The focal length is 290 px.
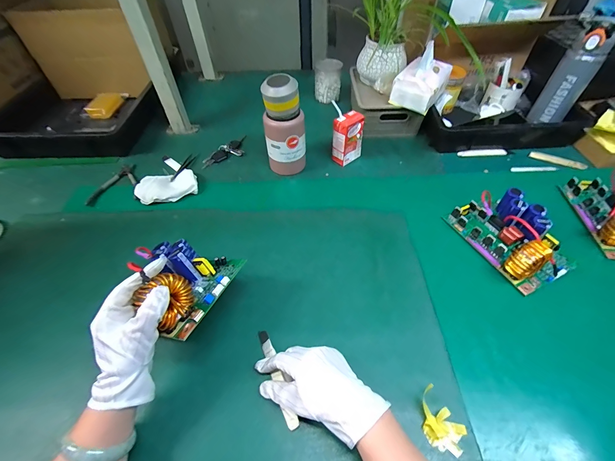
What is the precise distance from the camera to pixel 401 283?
19.72 inches

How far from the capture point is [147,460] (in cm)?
34.4

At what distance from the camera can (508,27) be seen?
0.767 meters

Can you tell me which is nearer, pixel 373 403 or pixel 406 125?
pixel 373 403

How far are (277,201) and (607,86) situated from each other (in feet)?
3.395

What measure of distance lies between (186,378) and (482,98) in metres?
0.970

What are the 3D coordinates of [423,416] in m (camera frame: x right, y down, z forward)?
(0.148, 0.238, 0.373)

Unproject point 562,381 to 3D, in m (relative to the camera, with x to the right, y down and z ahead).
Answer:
(0.350, 0.208, 0.400)

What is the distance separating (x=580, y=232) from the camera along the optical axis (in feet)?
1.809

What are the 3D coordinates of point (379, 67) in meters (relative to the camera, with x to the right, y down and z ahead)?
(0.182, -0.414, 0.740)

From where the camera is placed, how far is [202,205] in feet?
2.039

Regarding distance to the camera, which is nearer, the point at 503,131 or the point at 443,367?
the point at 443,367

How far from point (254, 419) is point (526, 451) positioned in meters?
0.333

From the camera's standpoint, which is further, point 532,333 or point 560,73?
point 560,73

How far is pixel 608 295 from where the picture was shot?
1.539 feet

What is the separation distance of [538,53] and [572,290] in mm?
730

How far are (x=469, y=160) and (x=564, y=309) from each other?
15.18 inches

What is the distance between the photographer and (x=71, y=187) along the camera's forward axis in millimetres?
634

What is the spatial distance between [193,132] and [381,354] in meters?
0.718

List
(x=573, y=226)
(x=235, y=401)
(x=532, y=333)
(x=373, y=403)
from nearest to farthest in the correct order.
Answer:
(x=373, y=403)
(x=235, y=401)
(x=532, y=333)
(x=573, y=226)

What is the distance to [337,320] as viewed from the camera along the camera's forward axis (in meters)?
0.467

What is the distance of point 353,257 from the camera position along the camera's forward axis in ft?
1.788

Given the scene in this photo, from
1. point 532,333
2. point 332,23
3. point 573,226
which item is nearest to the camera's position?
point 532,333
